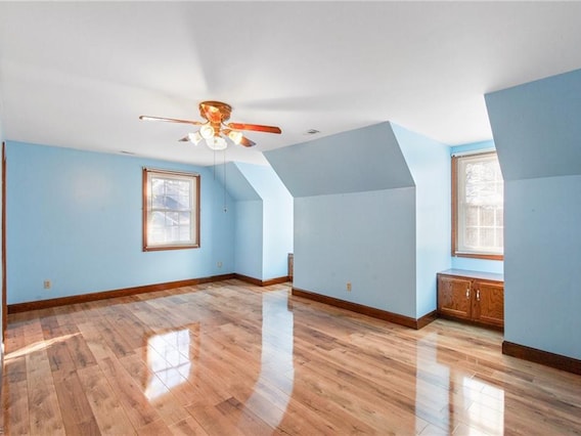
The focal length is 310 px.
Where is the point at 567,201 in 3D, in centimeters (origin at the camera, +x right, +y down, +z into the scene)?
(247, -15, 272)

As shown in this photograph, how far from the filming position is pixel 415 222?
3735mm

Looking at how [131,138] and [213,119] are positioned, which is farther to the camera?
[131,138]

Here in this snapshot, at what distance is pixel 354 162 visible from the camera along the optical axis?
3958 mm

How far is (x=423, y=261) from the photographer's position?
12.6ft

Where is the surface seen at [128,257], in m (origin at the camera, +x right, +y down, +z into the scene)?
(-2.76, 0.67, 5.29)

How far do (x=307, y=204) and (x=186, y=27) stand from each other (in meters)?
3.67

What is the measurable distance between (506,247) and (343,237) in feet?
6.74

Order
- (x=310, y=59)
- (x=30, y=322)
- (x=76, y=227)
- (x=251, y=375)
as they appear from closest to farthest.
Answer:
(x=310, y=59) → (x=251, y=375) → (x=30, y=322) → (x=76, y=227)

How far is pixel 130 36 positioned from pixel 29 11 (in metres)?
0.46

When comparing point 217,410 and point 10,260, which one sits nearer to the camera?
point 217,410

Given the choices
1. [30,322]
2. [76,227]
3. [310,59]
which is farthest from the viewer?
[76,227]

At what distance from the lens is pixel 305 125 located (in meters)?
3.44

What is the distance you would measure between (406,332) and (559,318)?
143 cm

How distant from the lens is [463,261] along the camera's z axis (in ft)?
14.1

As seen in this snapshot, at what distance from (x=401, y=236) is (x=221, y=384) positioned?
8.63 feet

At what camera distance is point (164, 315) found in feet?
13.8

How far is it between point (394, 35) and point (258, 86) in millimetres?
1109

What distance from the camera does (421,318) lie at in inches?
149

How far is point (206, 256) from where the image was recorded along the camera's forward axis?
6.29 meters

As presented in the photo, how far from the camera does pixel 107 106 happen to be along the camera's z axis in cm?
294

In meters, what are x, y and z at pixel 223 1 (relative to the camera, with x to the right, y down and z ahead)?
(-0.33, -1.05, 1.50)
